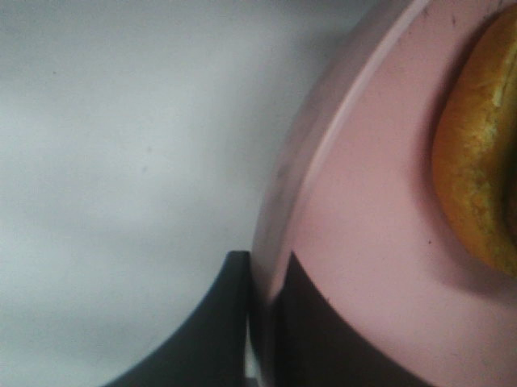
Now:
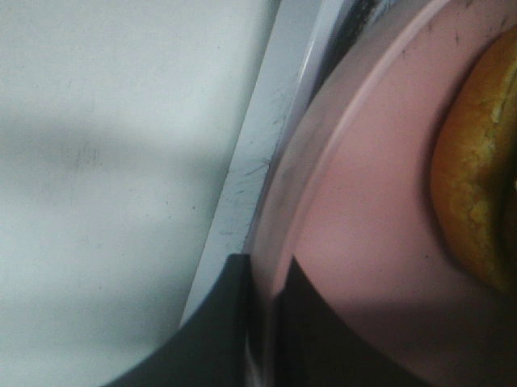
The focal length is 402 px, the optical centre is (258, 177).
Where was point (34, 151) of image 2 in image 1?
[259, 138]
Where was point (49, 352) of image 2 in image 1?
hidden
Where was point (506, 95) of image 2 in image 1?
moved
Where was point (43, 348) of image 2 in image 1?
hidden
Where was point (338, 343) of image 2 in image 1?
on the gripper
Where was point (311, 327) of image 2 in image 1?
on the gripper
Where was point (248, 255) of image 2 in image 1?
on the gripper
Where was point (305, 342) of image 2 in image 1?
on the gripper
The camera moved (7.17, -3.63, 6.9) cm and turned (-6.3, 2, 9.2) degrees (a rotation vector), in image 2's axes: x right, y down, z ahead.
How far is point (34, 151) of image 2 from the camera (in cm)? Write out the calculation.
In image 1: (259, 138)
Lens distortion: small
With the camera's turn undone = (259, 138) rotated by (6.3, -2, -9.2) degrees = (235, 94)
Parallax in x = 235 - 34 = 201 px
Pixels from centre = 235 - 258 = -23 px
Depth = (focal length * move right - pixels from centre * move ahead) / parallax = (402 * 7.17 - (-23) * 6.9) / 201 = (2882.34 - (-158.7)) / 201 = 3041.04 / 201 = 15.1 cm
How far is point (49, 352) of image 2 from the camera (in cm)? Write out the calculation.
In image 1: hidden, so can't triangulate
Depth by eye: about 17.7 cm
